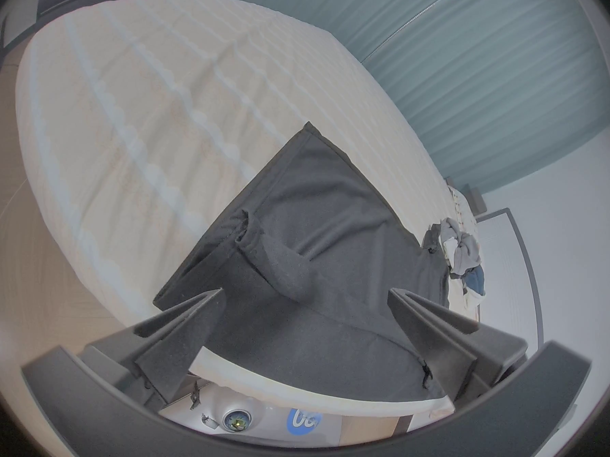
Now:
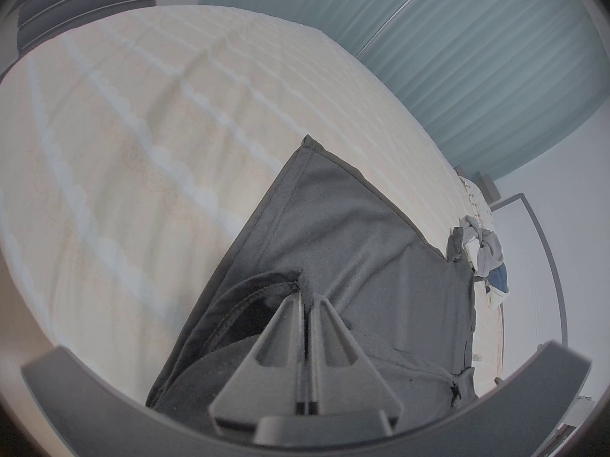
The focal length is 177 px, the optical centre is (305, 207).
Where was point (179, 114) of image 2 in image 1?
[213, 91]
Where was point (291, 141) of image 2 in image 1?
[296, 124]
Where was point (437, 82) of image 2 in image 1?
[437, 94]
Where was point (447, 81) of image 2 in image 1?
[446, 94]
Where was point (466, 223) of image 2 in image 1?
[446, 224]
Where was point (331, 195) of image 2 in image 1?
[322, 167]
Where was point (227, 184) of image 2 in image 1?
[246, 145]
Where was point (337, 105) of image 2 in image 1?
[336, 103]
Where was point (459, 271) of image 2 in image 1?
[434, 261]
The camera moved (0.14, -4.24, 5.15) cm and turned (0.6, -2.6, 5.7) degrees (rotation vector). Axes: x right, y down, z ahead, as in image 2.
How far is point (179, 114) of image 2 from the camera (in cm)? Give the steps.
Match in image 1: (213, 91)
Lens distortion: too large to triangulate
Depth ~ 13.6 cm
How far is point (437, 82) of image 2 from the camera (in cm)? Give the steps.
Match in image 1: (437, 94)
Lens distortion: too large to triangulate
Depth ~ 96.1 cm
